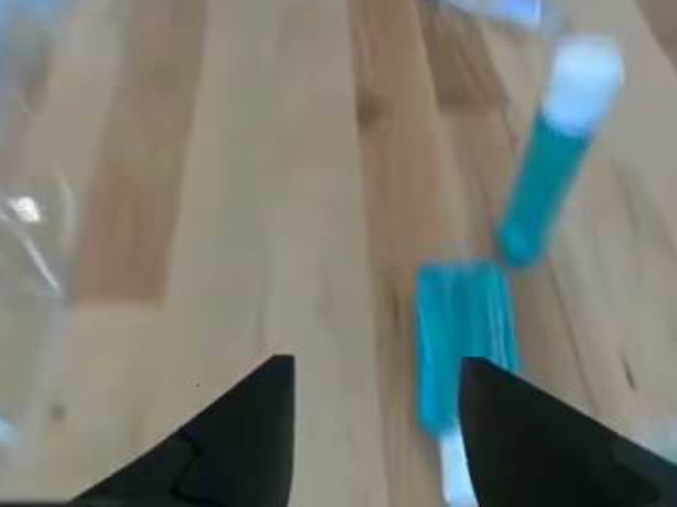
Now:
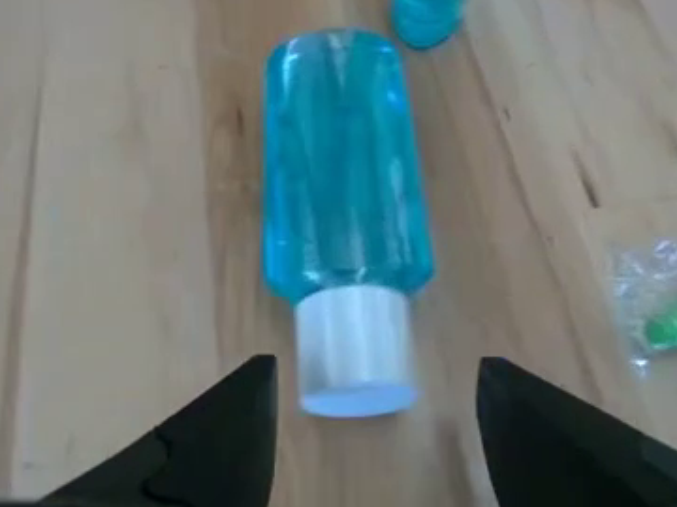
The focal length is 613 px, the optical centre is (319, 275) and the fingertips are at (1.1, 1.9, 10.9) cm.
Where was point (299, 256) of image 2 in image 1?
[444, 403]
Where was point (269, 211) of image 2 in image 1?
[422, 370]
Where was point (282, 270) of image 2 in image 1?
[432, 411]
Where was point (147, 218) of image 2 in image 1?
[337, 368]
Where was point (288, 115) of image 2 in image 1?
[437, 315]
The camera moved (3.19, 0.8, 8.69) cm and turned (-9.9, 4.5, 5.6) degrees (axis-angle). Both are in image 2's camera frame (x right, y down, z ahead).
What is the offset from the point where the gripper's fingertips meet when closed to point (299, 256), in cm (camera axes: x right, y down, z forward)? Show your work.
Same point in image 1: (444, 403)
Lens distortion: small
Corrected for the turn = (444, 403) rotated by (9.9, -4.5, -5.6) degrees = (399, 284)
Disparity in x = 399 − 299 = 100 px
Pixels from centre = 399 − 319 = 80 px
Depth = (focal length × move right − pixels from centre × move ahead) ÷ disparity = (613 × 3.19 − 80 × 8.69) ÷ 100 = (1955.47 − 695.2) ÷ 100 = 1260.27 ÷ 100 = 12.6 cm
Right of the camera = (x − centre x) × depth ÷ focal length = (299 − 319) × 12.6 ÷ 613 = -0.4 cm
Down from the camera = (y − centre y) × depth ÷ focal length = (256 − 275) × 12.6 ÷ 613 = -0.4 cm
Offset = (right, down, depth) − fingertips = (-0.4, -0.4, 12.6) − (1.1, 1.9, 10.9) = (-1.5, -2.3, 1.7) cm
Would the fingertips close on that exact spot? no
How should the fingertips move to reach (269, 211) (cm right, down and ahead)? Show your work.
Same point in image 1: (422, 370)
Lens distortion: small
Corrected for the turn = (422, 370) rotated by (9.9, -4.5, -5.6) degrees = (376, 255)
Disparity in x = 376 − 269 = 107 px
Pixels from centre = 376 − 319 = 57 px
Depth = (focal length × move right − pixels from centre × move ahead) ÷ disparity = (613 × 3.19 − 57 × 8.69) ÷ 107 = (1955.47 − 495.33) ÷ 107 = 1460.14 ÷ 107 = 13.6 cm
Right of the camera = (x − centre x) × depth ÷ focal length = (269 − 319) × 13.6 ÷ 613 = -1.1 cm
Down from the camera = (y − centre y) × depth ÷ focal length = (211 − 275) × 13.6 ÷ 613 = -1.4 cm
Offset = (right, down, depth) − fingertips = (-1.1, -1.4, 13.6) − (1.1, 1.9, 10.9) = (-2.2, -3.3, 2.7) cm
Would the fingertips close on that exact spot? no
